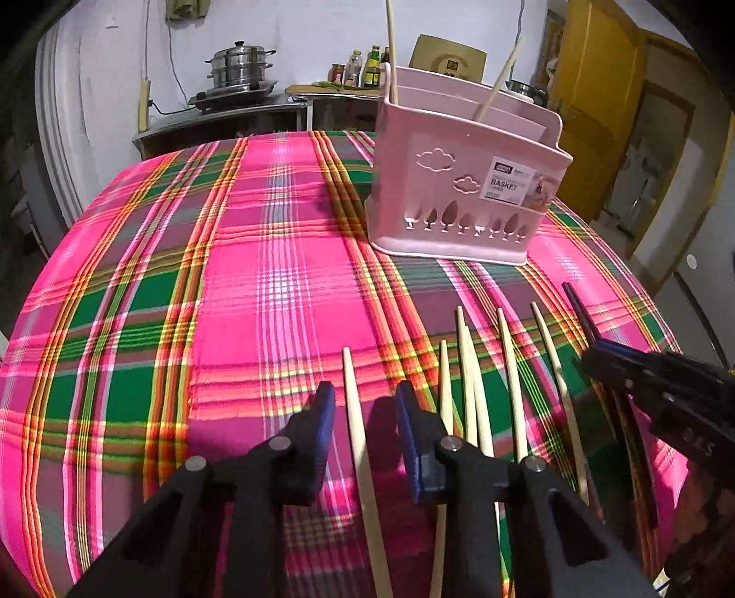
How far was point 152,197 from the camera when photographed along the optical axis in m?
0.255

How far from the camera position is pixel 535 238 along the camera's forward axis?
258mm

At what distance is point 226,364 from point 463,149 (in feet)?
0.619

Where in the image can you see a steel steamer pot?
(239, 65)

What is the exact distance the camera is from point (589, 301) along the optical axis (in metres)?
0.205

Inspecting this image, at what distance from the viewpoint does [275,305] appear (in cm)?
16.5

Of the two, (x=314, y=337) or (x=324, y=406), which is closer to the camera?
(x=324, y=406)

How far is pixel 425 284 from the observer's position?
0.622ft

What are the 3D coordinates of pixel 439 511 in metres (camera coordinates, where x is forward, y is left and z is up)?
(0.101, -0.034, -0.087)

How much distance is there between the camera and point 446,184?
6.66 inches

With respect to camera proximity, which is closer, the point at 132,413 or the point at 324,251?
the point at 132,413

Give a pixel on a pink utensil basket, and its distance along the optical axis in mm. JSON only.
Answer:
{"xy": [464, 184], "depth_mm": 168}

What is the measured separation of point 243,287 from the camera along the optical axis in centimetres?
17.3

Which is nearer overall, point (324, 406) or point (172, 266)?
point (324, 406)

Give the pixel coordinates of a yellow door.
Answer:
(593,106)

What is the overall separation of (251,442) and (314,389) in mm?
41

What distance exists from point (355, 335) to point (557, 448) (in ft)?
0.451

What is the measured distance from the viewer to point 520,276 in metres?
0.211

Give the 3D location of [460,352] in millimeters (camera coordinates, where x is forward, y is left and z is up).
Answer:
(155, -56, -21)

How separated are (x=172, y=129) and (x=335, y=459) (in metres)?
1.232
